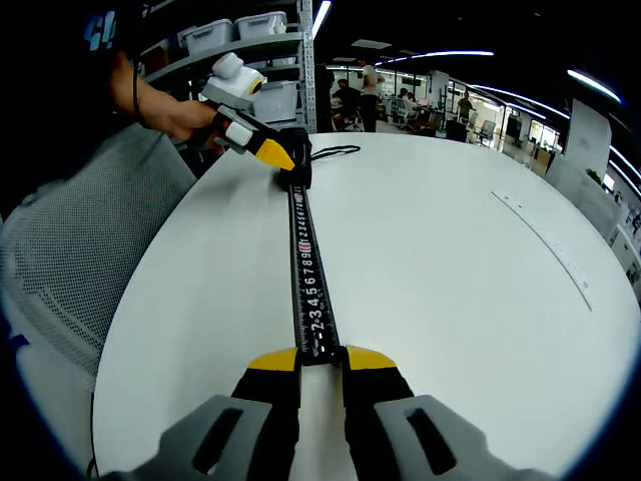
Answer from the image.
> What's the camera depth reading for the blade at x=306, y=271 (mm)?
170
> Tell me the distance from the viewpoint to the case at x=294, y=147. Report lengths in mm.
266
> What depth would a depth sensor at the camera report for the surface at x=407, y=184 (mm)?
306
